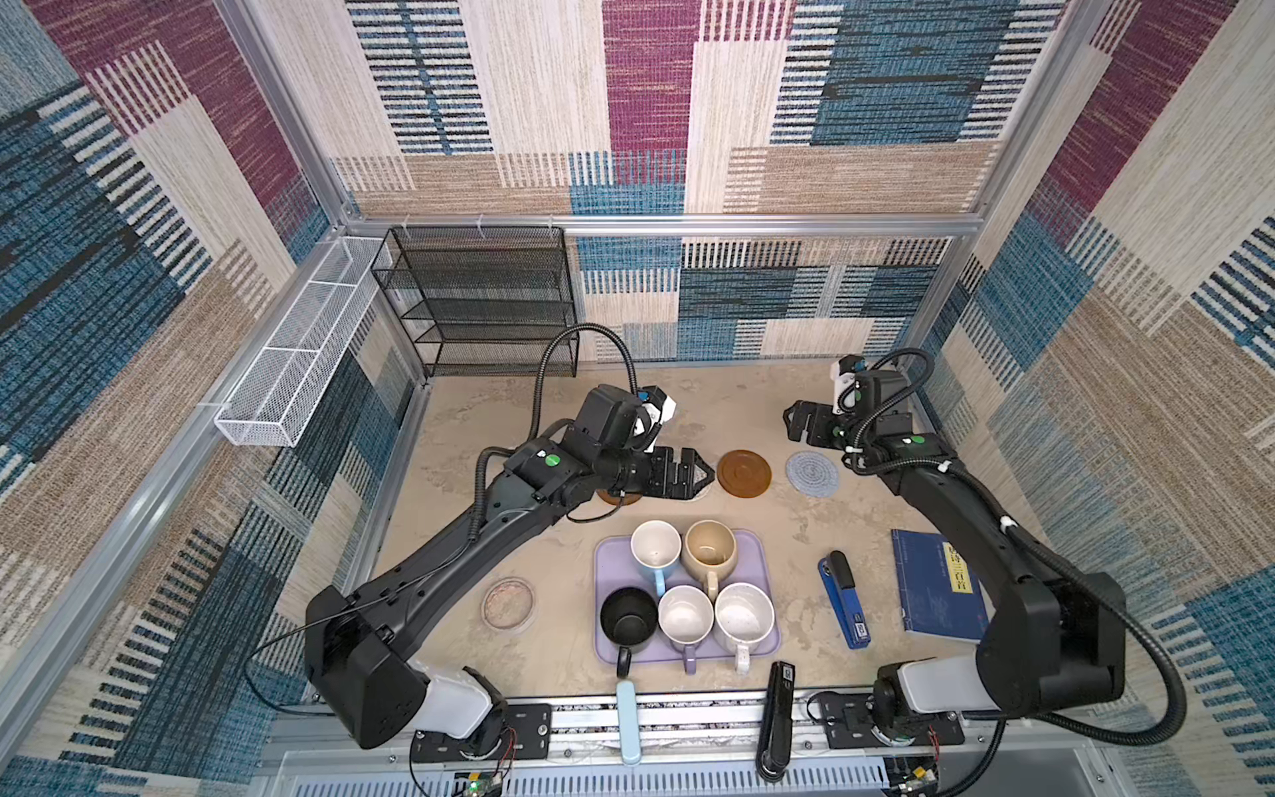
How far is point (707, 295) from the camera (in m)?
1.130
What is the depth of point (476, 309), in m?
1.126
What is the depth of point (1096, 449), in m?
0.738
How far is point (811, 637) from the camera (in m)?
0.833
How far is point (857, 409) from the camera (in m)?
0.690
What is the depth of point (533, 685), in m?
0.793
